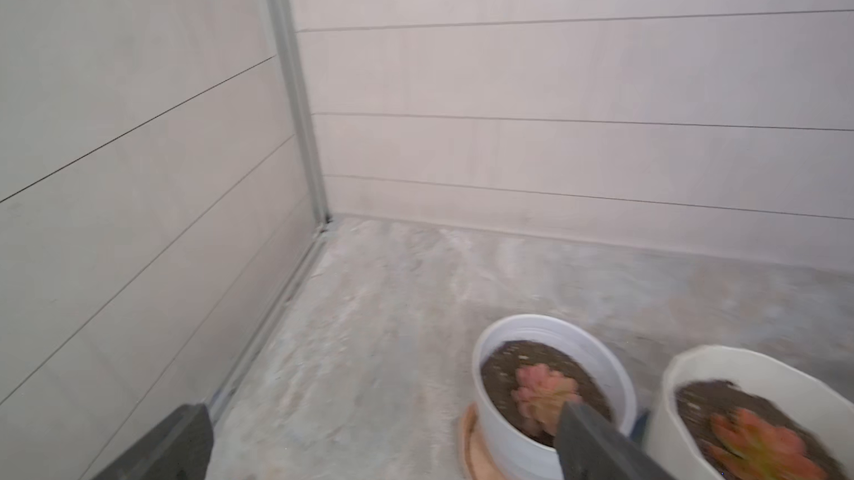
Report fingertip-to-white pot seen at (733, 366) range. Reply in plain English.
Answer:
The distance separating the white pot seen at (733, 366) from the fingertips is 399 mm.
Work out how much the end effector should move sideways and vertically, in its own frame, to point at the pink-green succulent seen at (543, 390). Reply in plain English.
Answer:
The alignment correction needed for the pink-green succulent seen at (543, 390) in the gripper frame is 139 mm right and 198 mm down.
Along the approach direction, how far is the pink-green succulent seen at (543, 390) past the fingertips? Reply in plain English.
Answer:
The approach-axis offset between the TCP and the pink-green succulent seen at (543, 390) is 162 mm.
